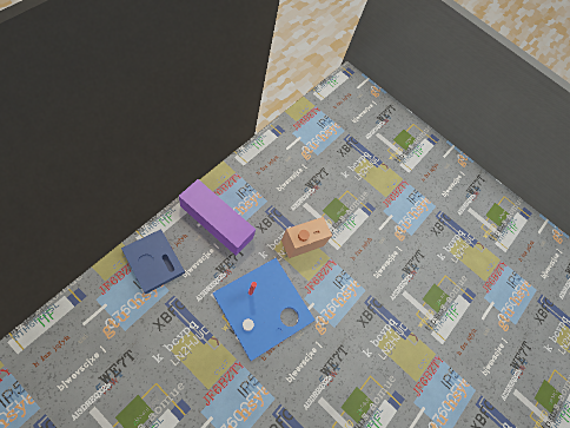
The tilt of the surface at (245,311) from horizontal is 0 degrees.
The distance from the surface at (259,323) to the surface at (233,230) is 17.0 cm.
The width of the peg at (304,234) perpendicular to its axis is 1.9 cm.
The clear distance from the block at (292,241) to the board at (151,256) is 19.1 cm.
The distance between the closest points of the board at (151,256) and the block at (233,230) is 6.0 cm.
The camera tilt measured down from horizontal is 63 degrees.
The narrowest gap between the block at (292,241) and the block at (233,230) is 5.4 cm.
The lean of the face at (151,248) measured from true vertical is 88 degrees.
